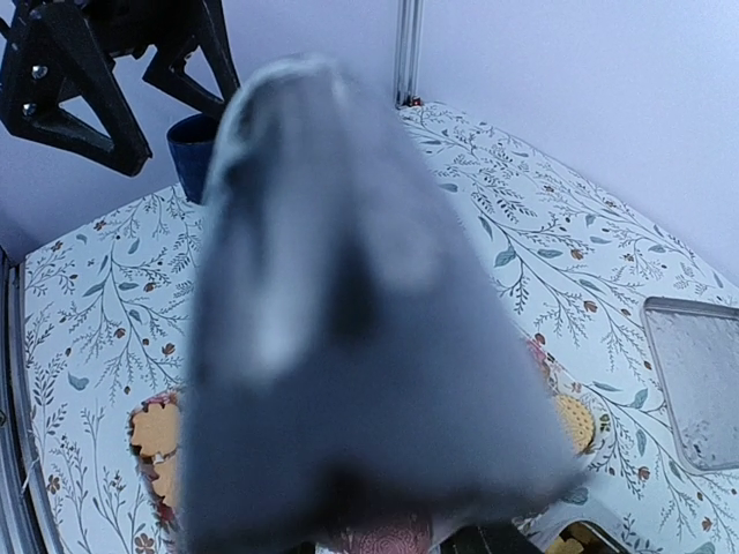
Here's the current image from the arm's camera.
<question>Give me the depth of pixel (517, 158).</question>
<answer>527 mm</answer>
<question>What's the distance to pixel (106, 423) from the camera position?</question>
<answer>239 mm</answer>
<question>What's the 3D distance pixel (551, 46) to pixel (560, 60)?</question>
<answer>24 mm</answer>
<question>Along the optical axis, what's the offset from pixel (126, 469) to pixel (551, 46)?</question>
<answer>236 mm</answer>
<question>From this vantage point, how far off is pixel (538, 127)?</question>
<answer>538 mm</answer>
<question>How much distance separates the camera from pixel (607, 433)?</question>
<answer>229 mm</answer>
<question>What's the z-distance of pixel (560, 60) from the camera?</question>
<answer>453 mm</answer>
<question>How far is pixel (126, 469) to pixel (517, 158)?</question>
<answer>581 mm</answer>
